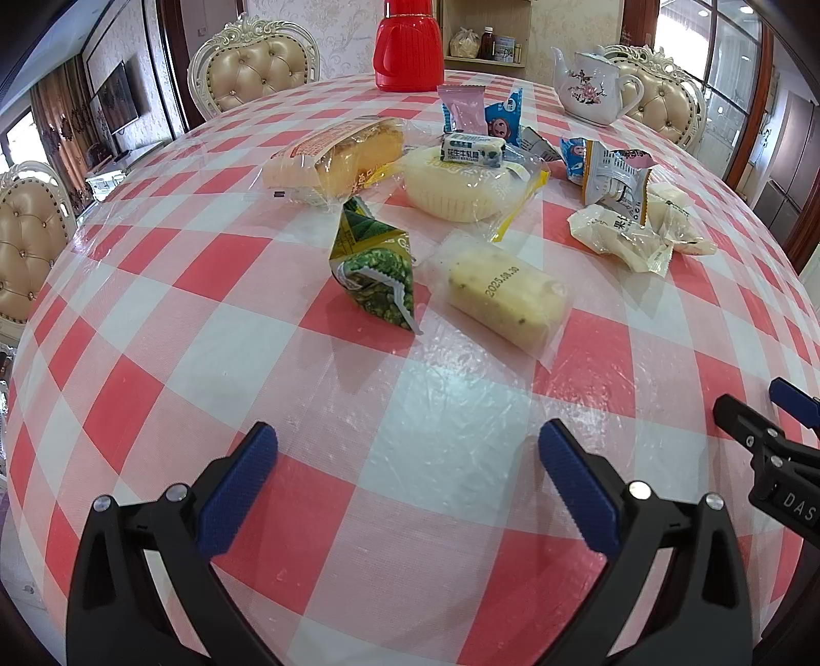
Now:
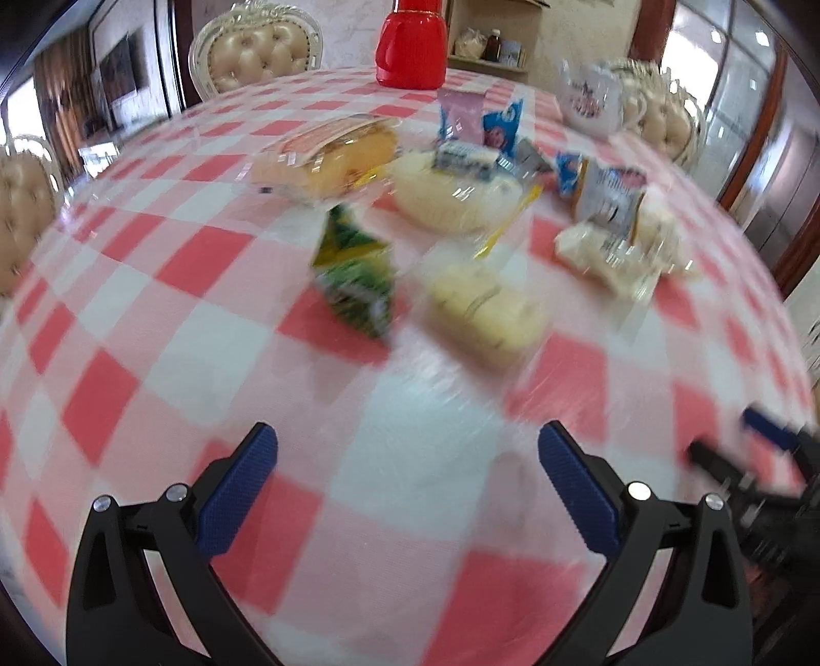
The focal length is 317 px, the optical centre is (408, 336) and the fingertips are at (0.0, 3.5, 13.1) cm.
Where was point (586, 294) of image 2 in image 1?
[603, 272]
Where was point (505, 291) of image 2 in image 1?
[522, 272]
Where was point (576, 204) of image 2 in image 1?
[585, 186]
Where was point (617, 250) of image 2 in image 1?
[629, 228]
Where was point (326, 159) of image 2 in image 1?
[335, 159]
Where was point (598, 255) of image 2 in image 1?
[612, 234]
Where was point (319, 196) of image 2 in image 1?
[331, 196]
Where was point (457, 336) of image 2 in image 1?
[479, 317]
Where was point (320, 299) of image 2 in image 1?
[340, 291]
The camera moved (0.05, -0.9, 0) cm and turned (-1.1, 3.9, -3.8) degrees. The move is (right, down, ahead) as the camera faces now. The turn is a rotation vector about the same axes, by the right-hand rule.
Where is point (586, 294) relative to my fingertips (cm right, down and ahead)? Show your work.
Match in image 1: (603, 272)
Lens distortion: too large to triangulate
Depth by eye ≈ 17.6 cm
Right of the camera ≈ 11.2 cm
Down from the camera ≈ -2.6 cm
Offset = (right, down, depth) − fingertips = (11.2, -2.6, 17.6) − (0.0, 3.5, 13.1) = (11.2, -6.1, 4.5) cm
Between the fingers? no
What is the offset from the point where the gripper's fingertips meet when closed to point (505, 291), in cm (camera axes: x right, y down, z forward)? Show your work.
Match in image 1: (522, 272)
Lens distortion: too large to triangulate
Depth by eye ≈ 14.1 cm
Right of the camera ≈ 4.5 cm
Down from the camera ≈ -2.1 cm
Offset = (right, down, depth) − fingertips = (4.5, -2.1, 14.1) − (0.0, 3.5, 13.1) = (4.5, -5.6, 1.0) cm
Between the fingers? no
